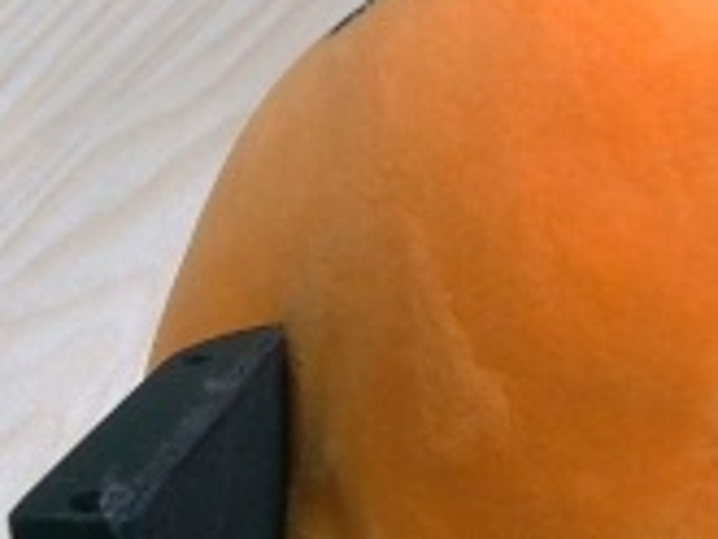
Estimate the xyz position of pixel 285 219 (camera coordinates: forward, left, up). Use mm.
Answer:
(91, 6, 5)

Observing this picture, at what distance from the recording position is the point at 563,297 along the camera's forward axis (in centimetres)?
6.9

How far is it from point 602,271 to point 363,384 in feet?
0.077

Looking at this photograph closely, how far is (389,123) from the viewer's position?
8.0cm

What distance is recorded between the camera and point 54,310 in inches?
8.30

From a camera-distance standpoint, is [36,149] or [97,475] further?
[36,149]

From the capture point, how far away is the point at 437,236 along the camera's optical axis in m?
0.075

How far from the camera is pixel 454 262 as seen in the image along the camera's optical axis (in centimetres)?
7.4

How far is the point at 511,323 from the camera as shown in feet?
0.234

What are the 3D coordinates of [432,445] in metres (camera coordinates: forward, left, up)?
(0.076, -0.006, -0.014)

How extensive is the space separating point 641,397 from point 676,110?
0.85 inches

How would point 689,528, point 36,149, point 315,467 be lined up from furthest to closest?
point 36,149 → point 315,467 → point 689,528

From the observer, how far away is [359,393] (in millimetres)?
81

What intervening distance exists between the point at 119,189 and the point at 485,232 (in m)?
0.174

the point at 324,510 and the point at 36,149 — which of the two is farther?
the point at 36,149

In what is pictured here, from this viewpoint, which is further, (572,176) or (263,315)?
(263,315)

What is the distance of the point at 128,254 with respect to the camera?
221 mm

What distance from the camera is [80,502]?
68 millimetres

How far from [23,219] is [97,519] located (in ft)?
0.573

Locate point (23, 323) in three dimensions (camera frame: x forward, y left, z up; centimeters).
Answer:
(20.9, 6.7, -1.2)

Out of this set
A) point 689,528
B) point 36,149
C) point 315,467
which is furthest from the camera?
point 36,149

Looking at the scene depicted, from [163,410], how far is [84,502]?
0.038 feet
